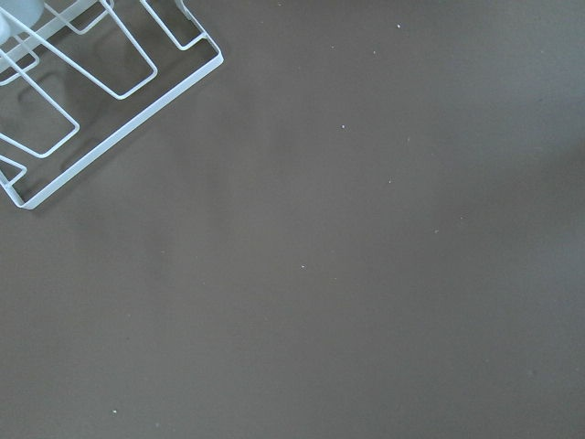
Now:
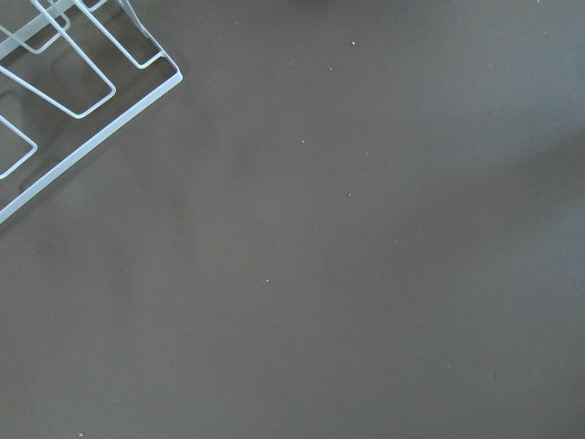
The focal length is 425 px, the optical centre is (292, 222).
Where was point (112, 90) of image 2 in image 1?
[154, 71]
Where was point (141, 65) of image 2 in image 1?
[183, 46]
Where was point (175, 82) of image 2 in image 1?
[215, 64]
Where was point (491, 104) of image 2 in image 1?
[542, 92]
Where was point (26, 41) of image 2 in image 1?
[72, 21]
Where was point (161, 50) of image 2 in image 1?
[203, 32]
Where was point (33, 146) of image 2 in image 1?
[75, 126]
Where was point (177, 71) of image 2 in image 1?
[218, 53]
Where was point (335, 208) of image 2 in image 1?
[374, 196]
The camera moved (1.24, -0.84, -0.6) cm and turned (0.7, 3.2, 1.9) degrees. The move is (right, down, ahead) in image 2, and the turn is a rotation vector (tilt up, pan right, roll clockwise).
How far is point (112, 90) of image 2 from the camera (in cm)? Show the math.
Match in image 1: (154, 71)
Lens distortion: small
Without the rotation = (154, 71) rotated by (-0.7, -3.2, -1.9) degrees = (123, 79)
Shift in x = 123 - 112 = 11 px
Pixels from centre = 123 - 292 = -169 px
Depth = (focal length * move right - pixels from centre * move ahead) / shift = (425 * 1.24 - (-169) * (-0.6)) / 11 = (527 - 101.4) / 11 = 425.6 / 11 = 38.7 cm
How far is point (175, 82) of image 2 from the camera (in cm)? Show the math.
Match in image 1: (215, 64)
Lens distortion: small
Without the rotation = (215, 64) rotated by (-0.7, -3.2, -1.9) degrees = (185, 71)
Shift in y = 71 - 82 = -11 px
Pixels from centre = 71 - 222 = -151 px
Depth = (focal length * move down - pixels from centre * move ahead) / shift = (425 * (-0.84) - (-151) * (-0.6)) / (-11) = (-357 - 90.6) / (-11) = -447.6 / (-11) = 40.7 cm
